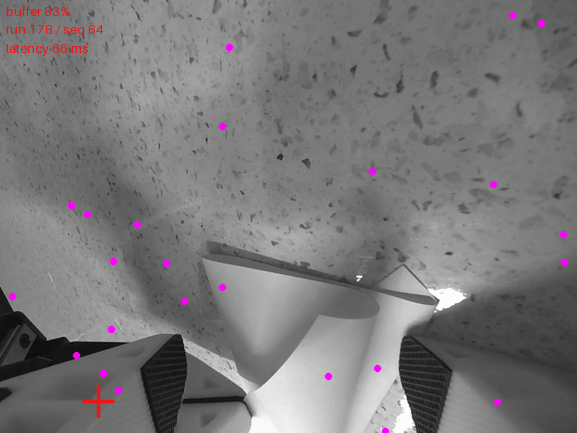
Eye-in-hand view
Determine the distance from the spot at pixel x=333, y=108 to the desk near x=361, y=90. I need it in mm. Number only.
8

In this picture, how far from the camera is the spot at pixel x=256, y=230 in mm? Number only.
111

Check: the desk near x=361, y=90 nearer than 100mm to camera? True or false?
true

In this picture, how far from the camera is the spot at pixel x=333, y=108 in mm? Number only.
79

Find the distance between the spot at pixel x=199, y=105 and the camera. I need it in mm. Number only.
105

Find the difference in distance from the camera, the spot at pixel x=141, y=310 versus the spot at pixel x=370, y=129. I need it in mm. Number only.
130

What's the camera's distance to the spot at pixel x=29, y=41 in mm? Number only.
159

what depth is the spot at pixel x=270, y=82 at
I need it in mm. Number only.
87

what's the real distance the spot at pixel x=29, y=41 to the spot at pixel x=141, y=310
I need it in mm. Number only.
145

